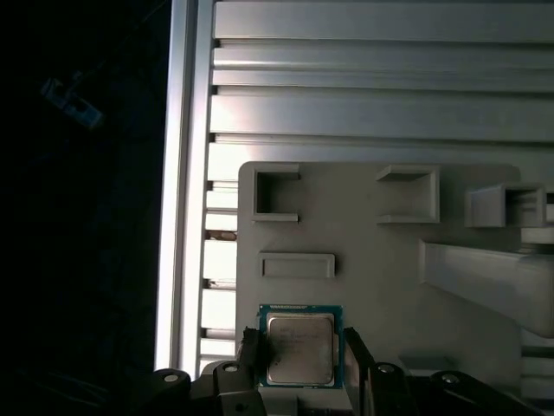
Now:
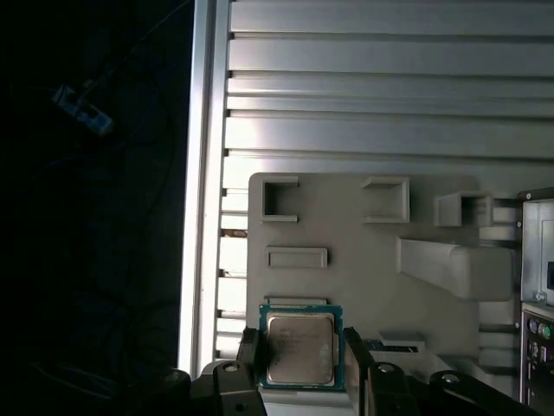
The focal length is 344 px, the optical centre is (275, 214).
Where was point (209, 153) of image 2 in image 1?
[192, 139]
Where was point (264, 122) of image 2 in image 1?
[257, 101]
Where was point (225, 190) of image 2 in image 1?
[211, 183]
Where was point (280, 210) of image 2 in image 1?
[277, 207]
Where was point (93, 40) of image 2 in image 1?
[82, 29]
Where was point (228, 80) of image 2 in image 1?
[213, 50]
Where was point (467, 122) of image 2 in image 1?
[504, 100]
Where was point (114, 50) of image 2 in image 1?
[105, 40]
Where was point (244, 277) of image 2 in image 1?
[233, 288]
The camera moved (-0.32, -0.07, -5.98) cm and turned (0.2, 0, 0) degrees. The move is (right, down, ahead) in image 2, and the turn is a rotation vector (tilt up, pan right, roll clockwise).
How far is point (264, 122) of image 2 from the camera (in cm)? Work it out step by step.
In image 1: (257, 101)
Lens distortion: small
Without the rotation = (257, 101) rotated by (-0.2, 0, 0) degrees = (257, 102)
Disparity in y = 102 - 122 = -20 px
Pixels from centre = 102 - 214 = -112 px
Depth = (focal length × move down - pixels from centre × move ahead) / disparity = (344 × (-0.07) - (-112) × (-5.98)) / (-20) = (-24.08 - 669.76) / (-20) = -693.84 / (-20) = 34.7 cm
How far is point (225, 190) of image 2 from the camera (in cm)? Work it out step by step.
In image 1: (211, 183)
Lens distortion: small
Without the rotation = (211, 183) rotated by (-0.2, 0, 0) degrees = (211, 184)
Disparity in x = 211 - 225 = -14 px
Pixels from centre = 211 - 275 = -64 px
Depth = (focal length × move right - pixels from centre × move ahead) / disparity = (344 × (-0.32) - (-64) × (-5.98)) / (-14) = (-110.08 - 382.72) / (-14) = -492.8 / (-14) = 35.2 cm
